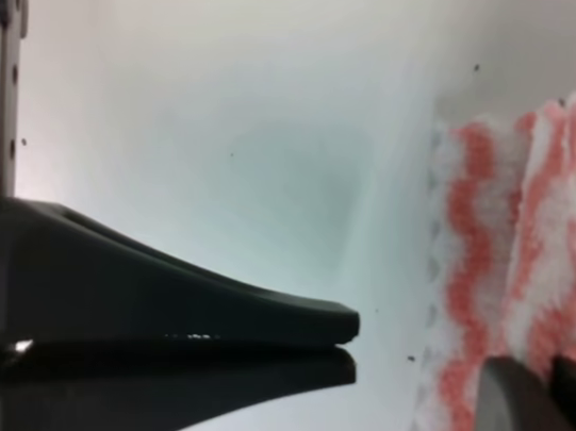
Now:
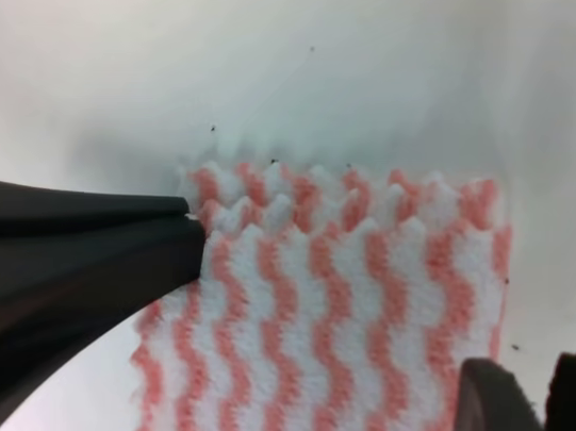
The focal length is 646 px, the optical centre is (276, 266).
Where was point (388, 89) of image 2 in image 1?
out of view
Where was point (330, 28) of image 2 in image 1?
out of view
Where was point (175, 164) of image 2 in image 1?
[428, 117]
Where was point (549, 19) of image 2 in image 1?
out of view
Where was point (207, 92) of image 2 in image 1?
[474, 27]
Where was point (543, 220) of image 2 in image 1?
out of view
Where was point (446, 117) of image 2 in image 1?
out of view
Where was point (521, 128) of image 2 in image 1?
out of view
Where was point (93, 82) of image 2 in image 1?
[323, 28]
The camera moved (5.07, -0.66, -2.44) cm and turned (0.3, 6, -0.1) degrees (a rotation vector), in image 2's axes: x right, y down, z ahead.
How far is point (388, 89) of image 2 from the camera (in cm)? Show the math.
In image 1: out of view, so can't triangulate
Estimated depth ≈ 16.5 cm
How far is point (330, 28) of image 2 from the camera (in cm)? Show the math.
In image 1: out of view, so can't triangulate
Estimated depth ≈ 17.0 cm
